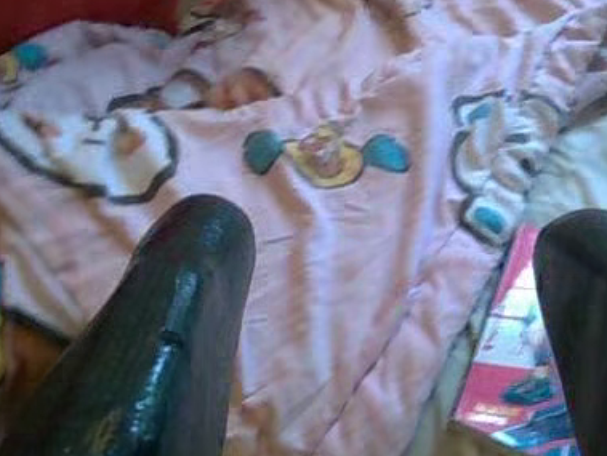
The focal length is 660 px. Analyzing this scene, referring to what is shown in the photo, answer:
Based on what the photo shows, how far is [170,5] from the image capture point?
34.74 inches

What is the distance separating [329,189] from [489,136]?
0.172m

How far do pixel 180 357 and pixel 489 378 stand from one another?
1.322ft

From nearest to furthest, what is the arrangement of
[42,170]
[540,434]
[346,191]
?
1. [540,434]
2. [42,170]
3. [346,191]

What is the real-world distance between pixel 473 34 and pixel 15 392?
0.619 m

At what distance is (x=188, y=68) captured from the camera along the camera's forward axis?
0.731 metres

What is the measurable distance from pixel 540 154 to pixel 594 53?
0.560 ft

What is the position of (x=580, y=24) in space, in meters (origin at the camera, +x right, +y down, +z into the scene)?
(0.307, -0.226, 0.685)

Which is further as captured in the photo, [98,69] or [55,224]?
[98,69]

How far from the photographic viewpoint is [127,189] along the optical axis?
48.0cm

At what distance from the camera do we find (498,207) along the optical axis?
54.3 centimetres

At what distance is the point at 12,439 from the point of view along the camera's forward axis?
6.5 cm

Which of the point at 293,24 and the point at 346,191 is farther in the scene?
the point at 293,24

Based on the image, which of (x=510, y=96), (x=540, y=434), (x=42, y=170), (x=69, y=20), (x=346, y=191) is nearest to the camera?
(x=540, y=434)

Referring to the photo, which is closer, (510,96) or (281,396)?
(281,396)

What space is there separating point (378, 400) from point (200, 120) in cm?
29.8

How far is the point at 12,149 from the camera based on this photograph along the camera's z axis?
46.4cm

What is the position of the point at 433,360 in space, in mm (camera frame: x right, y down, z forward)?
(89, 91, 442)

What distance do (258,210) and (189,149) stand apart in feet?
0.277

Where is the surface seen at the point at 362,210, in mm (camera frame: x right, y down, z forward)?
(48, -15, 523)

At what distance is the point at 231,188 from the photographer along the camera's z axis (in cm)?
52.1

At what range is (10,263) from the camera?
0.429 meters

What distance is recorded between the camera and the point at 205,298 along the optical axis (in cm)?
7.7
